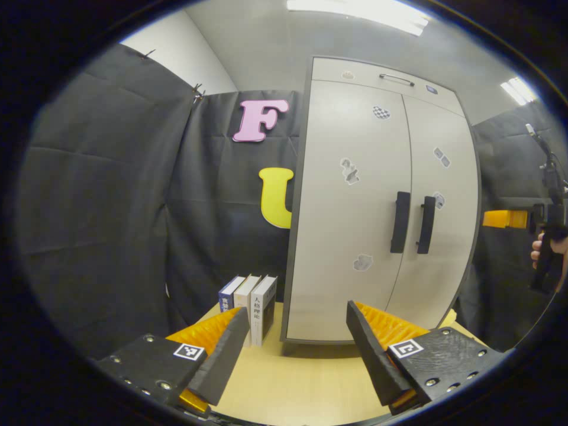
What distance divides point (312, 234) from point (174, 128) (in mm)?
986

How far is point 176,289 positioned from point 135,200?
0.615 metres

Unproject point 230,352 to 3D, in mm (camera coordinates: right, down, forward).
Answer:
(-37, 102, 87)

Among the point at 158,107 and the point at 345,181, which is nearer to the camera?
the point at 345,181

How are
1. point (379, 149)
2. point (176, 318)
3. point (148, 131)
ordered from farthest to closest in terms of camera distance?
point (176, 318)
point (148, 131)
point (379, 149)

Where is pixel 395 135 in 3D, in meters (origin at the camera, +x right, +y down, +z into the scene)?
(0.271, -0.220, 0.371)

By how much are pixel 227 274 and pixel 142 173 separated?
737 millimetres

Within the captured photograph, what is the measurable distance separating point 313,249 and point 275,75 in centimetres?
186.3

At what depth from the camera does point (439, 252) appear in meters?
0.372

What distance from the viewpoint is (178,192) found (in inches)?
34.91

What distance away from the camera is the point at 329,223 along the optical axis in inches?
15.90

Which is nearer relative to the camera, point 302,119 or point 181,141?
point 302,119

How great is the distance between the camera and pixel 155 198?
785 millimetres

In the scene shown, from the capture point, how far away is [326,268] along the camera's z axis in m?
0.414

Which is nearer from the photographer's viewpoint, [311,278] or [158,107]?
[311,278]

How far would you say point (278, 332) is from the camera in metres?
0.647

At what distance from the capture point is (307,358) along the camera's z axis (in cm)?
49.0

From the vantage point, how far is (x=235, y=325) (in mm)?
112

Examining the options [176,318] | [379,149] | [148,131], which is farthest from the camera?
[176,318]

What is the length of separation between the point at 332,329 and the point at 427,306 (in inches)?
12.03

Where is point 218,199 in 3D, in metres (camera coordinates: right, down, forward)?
(-0.341, -0.082, 0.941)

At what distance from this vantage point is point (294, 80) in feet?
4.436

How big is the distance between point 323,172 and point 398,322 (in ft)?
1.181
